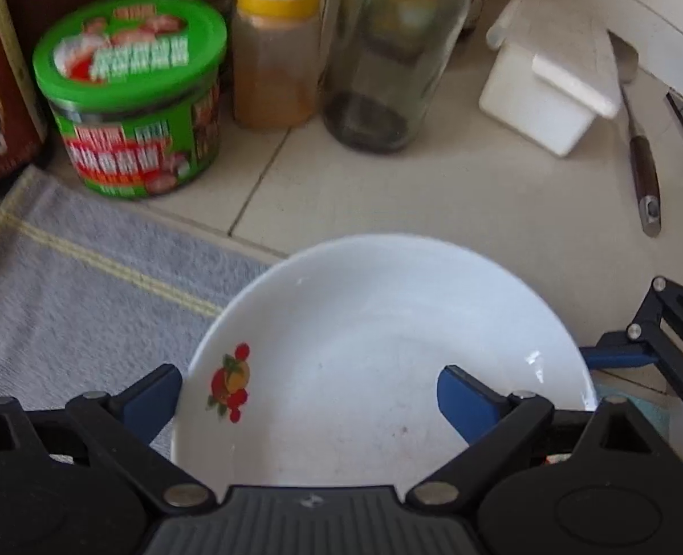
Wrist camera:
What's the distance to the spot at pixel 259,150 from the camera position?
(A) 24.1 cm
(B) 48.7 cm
A
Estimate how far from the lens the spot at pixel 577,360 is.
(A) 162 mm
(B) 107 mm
A
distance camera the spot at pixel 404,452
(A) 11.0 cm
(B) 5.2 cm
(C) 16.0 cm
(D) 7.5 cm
C
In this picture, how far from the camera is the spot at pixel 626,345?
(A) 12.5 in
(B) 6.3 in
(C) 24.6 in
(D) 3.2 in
B
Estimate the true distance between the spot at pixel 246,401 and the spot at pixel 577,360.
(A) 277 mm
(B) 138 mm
B
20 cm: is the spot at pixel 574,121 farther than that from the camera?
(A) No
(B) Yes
B
